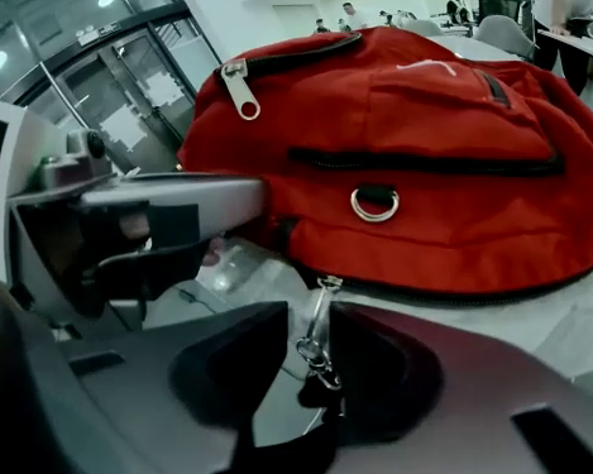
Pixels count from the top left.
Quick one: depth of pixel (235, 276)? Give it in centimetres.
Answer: 17.5 centimetres.
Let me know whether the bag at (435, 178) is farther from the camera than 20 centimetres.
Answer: Nope.
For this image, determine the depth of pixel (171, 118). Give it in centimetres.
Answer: 221.1 centimetres.
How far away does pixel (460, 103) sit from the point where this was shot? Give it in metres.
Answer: 0.079 metres.
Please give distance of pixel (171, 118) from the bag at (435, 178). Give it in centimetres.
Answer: 333.4 centimetres.
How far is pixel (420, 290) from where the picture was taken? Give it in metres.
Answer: 0.099 metres.
